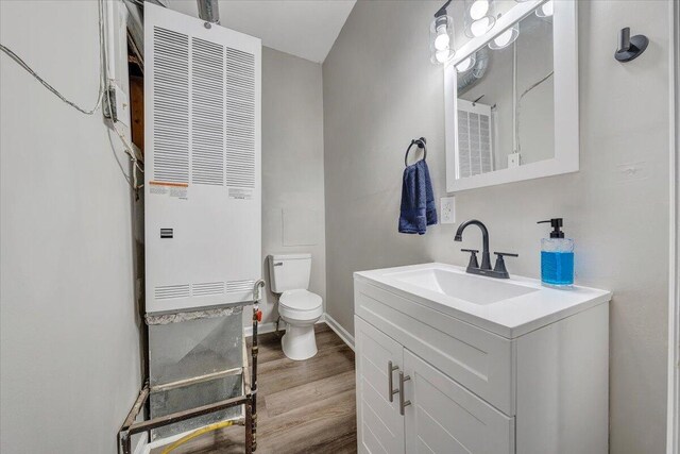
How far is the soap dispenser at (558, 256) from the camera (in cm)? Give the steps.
Edge pixels: (555, 218), (558, 286)
Real span ≈ 21.4 cm
Apparent span = √((558 - 555)² + (286 - 218)²) = 68 px
Focal length ≈ 250 px
Distance from the camera = focal length × real span / apparent span = 250 × 21.4 / 68 = 78.7 cm
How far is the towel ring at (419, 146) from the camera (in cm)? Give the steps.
Edge pixels: (424, 137), (405, 166)
Real span ≈ 19.5 cm
Apparent span = √((424 - 405)² + (166 - 137)²) = 35 px
Distance from the camera = focal length × real span / apparent span = 250 × 19.5 / 35 = 139.3 cm
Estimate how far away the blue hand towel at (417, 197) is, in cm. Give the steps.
Edge pixels: (423, 159), (417, 234)
Real span ≈ 39.4 cm
Apparent span = √((423 - 417)² + (234 - 159)²) = 75 px
Distance from the camera = focal length × real span / apparent span = 250 × 39.4 / 75 = 131.3 cm
